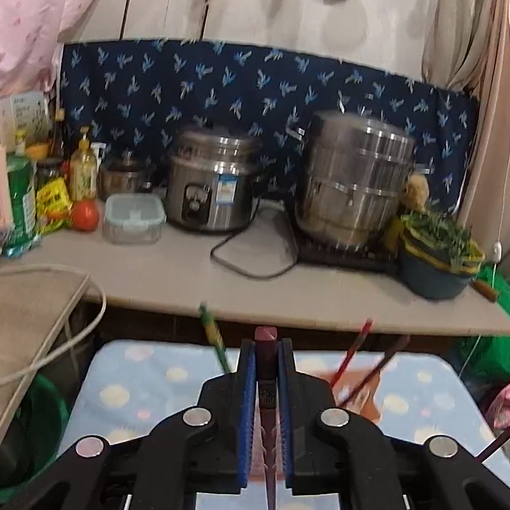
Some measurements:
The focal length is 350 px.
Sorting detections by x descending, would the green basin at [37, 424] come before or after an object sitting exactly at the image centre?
after

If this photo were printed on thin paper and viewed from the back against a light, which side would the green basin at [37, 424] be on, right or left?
right

